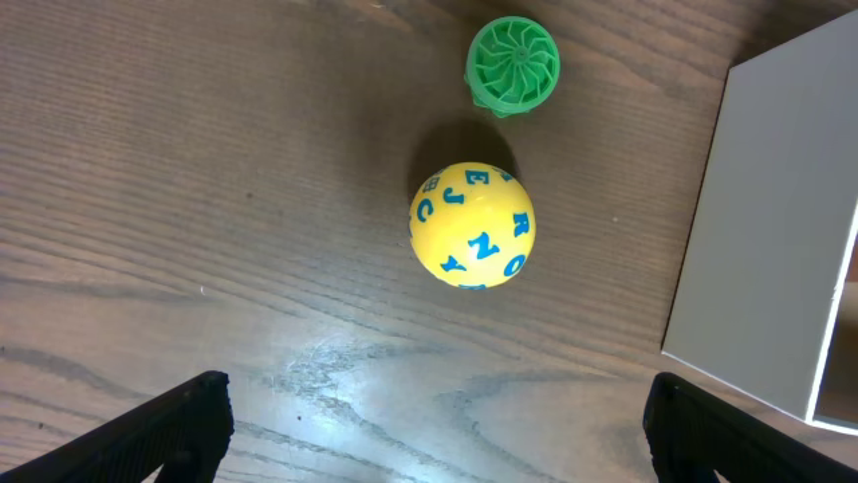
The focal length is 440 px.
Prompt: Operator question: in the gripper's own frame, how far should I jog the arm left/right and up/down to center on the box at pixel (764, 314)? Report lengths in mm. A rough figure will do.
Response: 158 millimetres right, then 49 millimetres down

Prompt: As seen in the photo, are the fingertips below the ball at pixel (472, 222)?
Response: yes

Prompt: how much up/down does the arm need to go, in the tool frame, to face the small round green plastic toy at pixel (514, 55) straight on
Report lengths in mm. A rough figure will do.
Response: 59 millimetres up

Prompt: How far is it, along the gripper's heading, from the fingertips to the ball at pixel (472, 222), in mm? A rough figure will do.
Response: 113 millimetres

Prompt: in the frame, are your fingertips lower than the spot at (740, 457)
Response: no

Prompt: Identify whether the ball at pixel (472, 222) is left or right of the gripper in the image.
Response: right

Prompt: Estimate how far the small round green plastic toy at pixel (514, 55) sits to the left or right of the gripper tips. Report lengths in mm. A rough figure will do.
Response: 44 millimetres right

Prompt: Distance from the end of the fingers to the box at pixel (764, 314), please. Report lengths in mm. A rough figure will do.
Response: 193 millimetres

